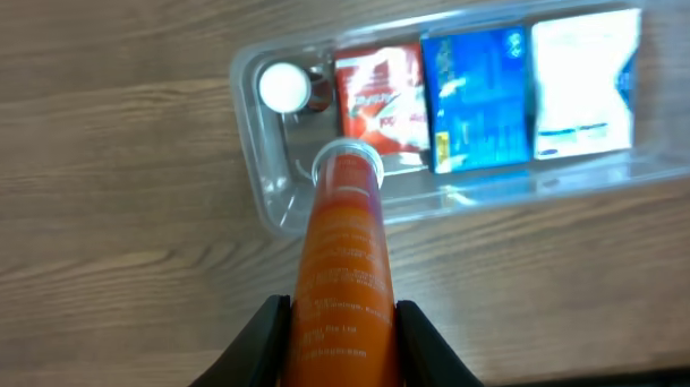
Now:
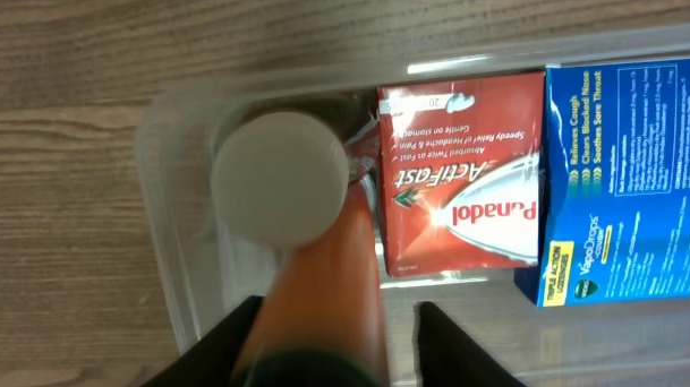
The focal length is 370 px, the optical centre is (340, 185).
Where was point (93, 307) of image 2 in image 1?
[176, 206]
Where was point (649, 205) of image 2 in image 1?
[485, 108]
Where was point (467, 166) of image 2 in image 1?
[384, 94]
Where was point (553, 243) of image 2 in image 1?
[437, 134]
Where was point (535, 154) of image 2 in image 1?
[419, 86]
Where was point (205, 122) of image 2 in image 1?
[242, 85]
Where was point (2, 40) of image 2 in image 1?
[130, 46]
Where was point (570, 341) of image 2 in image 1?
[473, 212]
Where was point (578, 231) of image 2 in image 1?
[449, 126]
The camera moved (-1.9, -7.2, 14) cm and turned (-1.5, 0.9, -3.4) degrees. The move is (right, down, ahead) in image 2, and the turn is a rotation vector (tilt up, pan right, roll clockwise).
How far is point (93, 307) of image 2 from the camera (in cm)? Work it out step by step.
Match in image 1: (176, 206)
Lens distortion: small
Corrected for the turn = (176, 206) rotated by (1.5, -0.9, 3.4) degrees = (168, 186)
Disparity in y = 186 - 307 = -121 px
Pixels from centre = 186 - 185 = 1 px
Depth = (focal length * move down - pixels from centre * move ahead) / disparity = (370 * (-7.2) - 1 * 14) / (-121) = (-2664 - 14) / (-121) = -2678 / (-121) = 22.1 cm
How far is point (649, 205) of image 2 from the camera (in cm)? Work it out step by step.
Match in image 1: (485, 108)
Lens distortion: small
Corrected for the turn = (485, 108) rotated by (1.5, -0.9, 3.4) degrees = (484, 107)
Disparity in x = 484 - 649 = -165 px
Pixels from centre = 484 - 340 = 144 px
Depth = (focal length * move right - pixels from centre * move ahead) / disparity = (370 * (-1.9) - 144 * 14) / (-165) = (-703 - 2016) / (-165) = -2719 / (-165) = 16.5 cm
